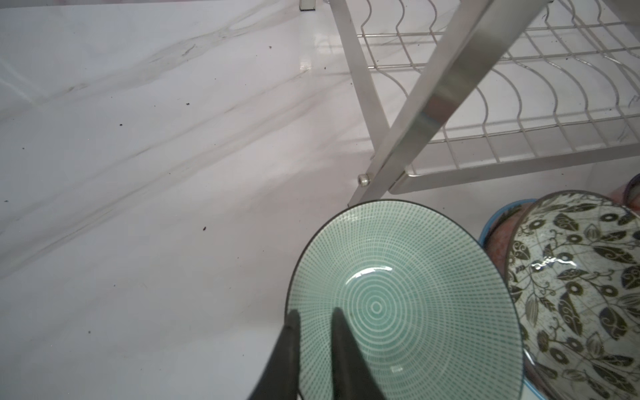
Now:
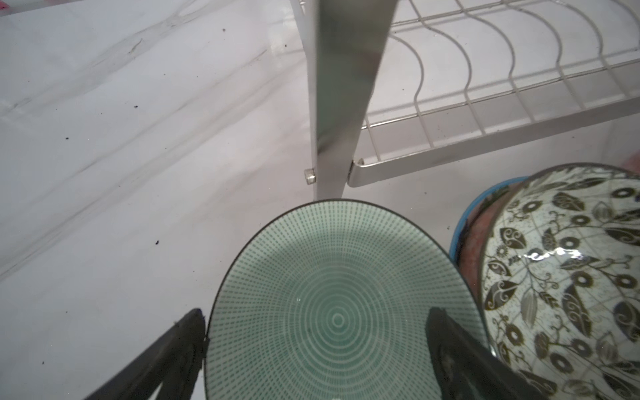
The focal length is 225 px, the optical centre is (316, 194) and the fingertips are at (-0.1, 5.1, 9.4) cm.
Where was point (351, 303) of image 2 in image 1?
[388, 293]
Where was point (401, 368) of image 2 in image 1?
[434, 348]
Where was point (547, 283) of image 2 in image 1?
[546, 290]
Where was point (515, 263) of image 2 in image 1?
[521, 271]
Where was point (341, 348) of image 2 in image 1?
[379, 331]
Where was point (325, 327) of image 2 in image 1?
[365, 312]
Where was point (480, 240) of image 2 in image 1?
[504, 244]
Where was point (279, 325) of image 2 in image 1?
[327, 307]
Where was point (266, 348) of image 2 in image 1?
[319, 324]
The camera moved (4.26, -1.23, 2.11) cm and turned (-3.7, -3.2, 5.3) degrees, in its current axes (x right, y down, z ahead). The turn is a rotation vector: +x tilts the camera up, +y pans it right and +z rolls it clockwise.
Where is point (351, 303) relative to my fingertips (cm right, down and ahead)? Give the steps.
Match in image 1: (388, 293)
Lens distortion: small
With the camera's turn undone = (388, 293) rotated by (3.7, 3.2, -5.3) degrees = (408, 270)
Disparity in x = 408 - 351 = 57 px
Pixels from centre = 408 - 316 = 92 px
Depth = (focal length * move right - pixels from centre * move ahead) / disparity = (225 * 4.26 - 92 * 2.11) / 57 = (958.5 - 194.12) / 57 = 764.38 / 57 = 13.4 cm
Right of the camera ~ 2.1 cm
Down from the camera ~ 6.1 cm
From the fingertips = (right, down, depth) - fingertips = (2.1, 6.1, 13.4) - (-0.1, 5.1, 9.4) = (2.2, 1.0, 4.0) cm
If I closed now, would that point be between the fingertips? no
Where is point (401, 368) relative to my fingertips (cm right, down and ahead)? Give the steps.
Match in image 1: (434, 348)
Lens distortion: small
With the camera's turn undone = (434, 348) rotated by (3.7, 3.2, -5.3) degrees = (459, 320)
Disparity in x = 459 - 401 = 58 px
Pixels from centre = 459 - 316 = 143 px
Depth = (focal length * move right - pixels from centre * move ahead) / disparity = (225 * 4.26 - 143 * 2.11) / 58 = (958.5 - 301.73) / 58 = 656.77 / 58 = 11.3 cm
Right of the camera ~ 4.3 cm
Down from the camera ~ 8.2 cm
From the fingertips = (right, down, depth) - fingertips = (4.3, 8.2, 11.3) - (-0.1, 5.1, 9.4) = (4.4, 3.1, 1.9) cm
If I closed now, would that point be between the fingertips? no
